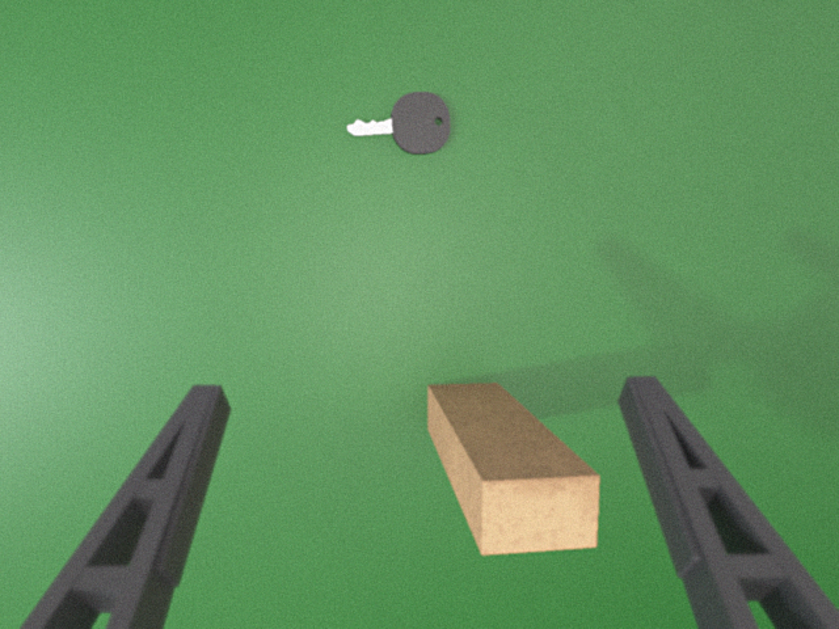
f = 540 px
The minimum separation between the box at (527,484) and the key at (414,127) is 112 mm.
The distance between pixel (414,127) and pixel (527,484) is 169 mm.
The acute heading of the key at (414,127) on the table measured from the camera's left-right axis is 5 degrees.
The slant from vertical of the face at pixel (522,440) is 0 degrees.
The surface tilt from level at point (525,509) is 0 degrees.
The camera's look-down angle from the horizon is 80 degrees.
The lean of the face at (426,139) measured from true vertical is 90 degrees.
